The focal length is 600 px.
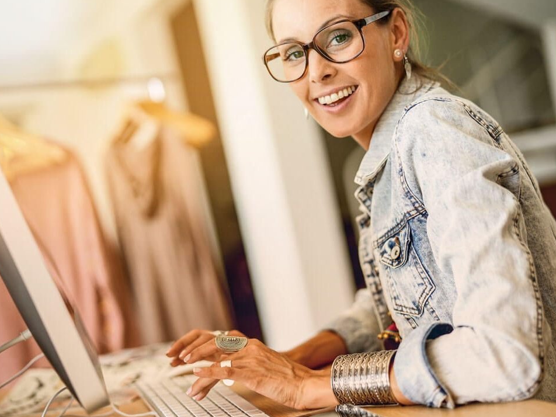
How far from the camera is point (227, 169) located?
7.61ft

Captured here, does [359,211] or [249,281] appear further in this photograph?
[249,281]

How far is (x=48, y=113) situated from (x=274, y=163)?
3.75 ft

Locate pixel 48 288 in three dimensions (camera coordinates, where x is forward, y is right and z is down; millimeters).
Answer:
(617, -235, 82)

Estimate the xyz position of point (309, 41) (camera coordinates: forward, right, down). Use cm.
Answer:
(85, 4, -24)

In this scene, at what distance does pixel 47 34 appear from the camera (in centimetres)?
268

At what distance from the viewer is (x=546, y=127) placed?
3301mm

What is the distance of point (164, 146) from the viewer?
2.25 metres

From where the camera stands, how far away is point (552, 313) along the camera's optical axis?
769 mm

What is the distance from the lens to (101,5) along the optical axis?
264 centimetres

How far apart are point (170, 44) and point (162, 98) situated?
382 millimetres

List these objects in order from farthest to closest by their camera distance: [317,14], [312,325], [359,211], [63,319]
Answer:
[312,325] > [359,211] > [317,14] > [63,319]

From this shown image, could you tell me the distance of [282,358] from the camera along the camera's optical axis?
2.59 ft

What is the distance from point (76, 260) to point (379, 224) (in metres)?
1.56

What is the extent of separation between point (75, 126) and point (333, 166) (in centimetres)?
113

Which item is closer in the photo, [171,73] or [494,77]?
[171,73]

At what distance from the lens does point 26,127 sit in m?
2.52

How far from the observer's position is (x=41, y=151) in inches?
83.1

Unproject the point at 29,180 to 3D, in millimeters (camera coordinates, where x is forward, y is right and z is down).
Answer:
(2085, -860, -96)

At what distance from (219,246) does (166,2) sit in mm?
1042

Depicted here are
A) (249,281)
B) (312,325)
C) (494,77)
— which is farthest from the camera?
(494,77)

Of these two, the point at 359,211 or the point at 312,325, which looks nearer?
the point at 359,211

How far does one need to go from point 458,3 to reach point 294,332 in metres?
2.26
